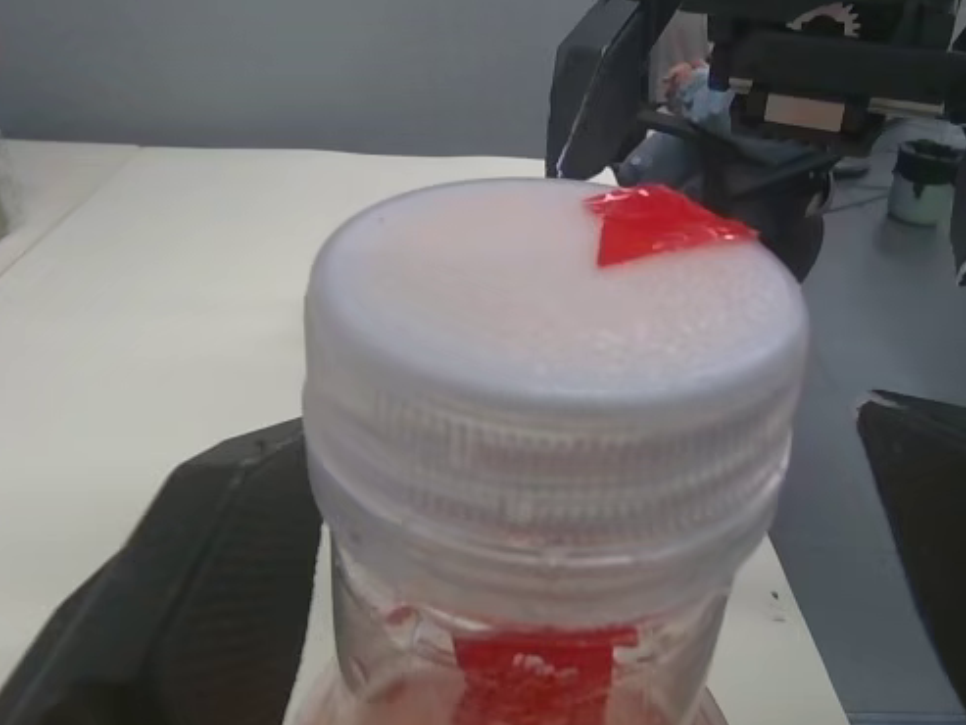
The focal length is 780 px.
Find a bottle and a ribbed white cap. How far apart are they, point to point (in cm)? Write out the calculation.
Bottle: pixel (555, 369), depth ≈ 5.7 cm
Ribbed white cap: pixel (547, 435), depth ≈ 5.6 cm
Gap across the image ≈ 0.5 cm
Depth gap = 5.7 − 5.6 = 0.1 cm
Total distance = √(gap across the image² + depth gap²) = √(0.5² + 0.1²) = 0.5 cm
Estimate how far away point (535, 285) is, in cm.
6.6
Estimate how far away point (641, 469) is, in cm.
5.7
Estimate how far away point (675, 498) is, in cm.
5.9
